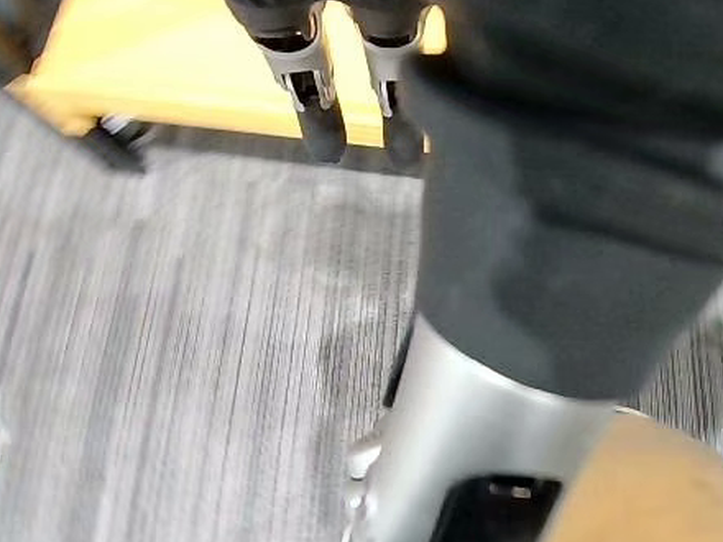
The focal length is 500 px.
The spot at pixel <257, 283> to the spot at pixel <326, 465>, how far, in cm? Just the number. 22.5
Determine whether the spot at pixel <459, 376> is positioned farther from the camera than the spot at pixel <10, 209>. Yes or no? No.
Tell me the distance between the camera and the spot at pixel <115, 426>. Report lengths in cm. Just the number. 60.4
